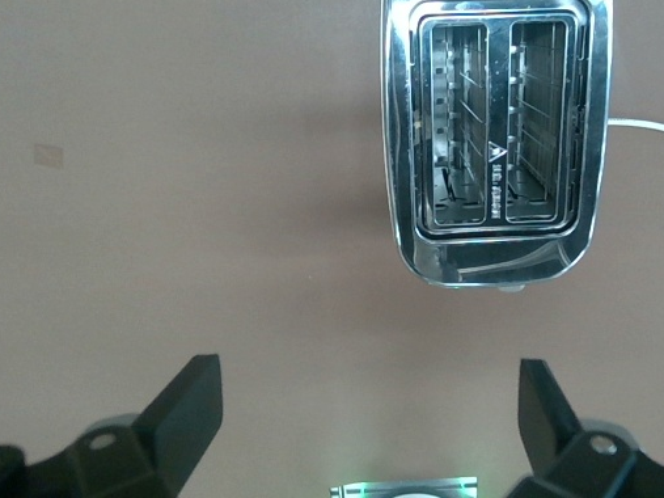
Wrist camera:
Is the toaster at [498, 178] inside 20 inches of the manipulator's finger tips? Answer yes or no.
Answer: Yes.
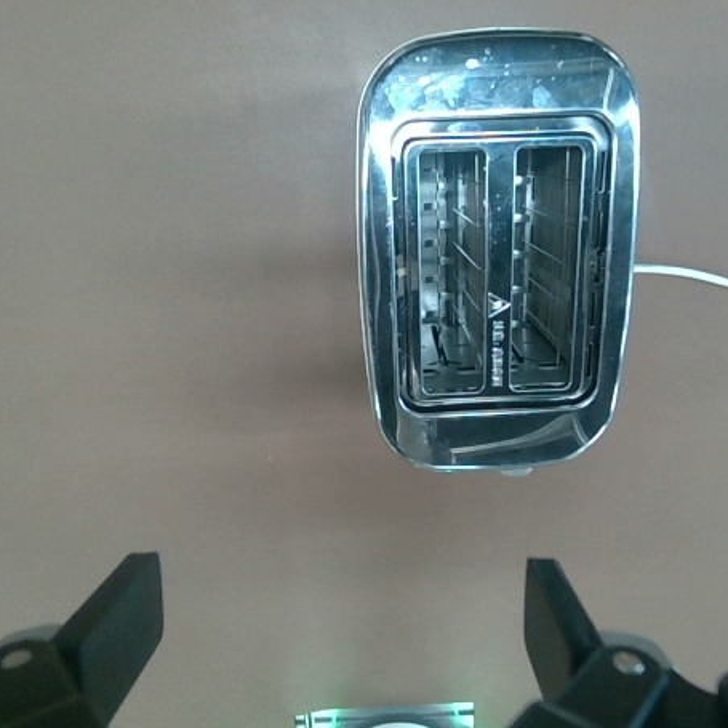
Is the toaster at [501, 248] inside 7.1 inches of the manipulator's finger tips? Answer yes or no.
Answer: No.
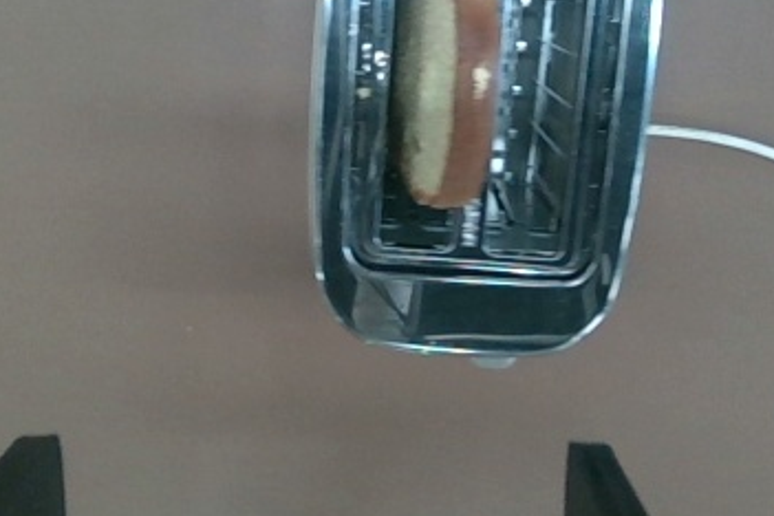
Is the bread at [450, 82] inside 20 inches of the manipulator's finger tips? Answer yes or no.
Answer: Yes.
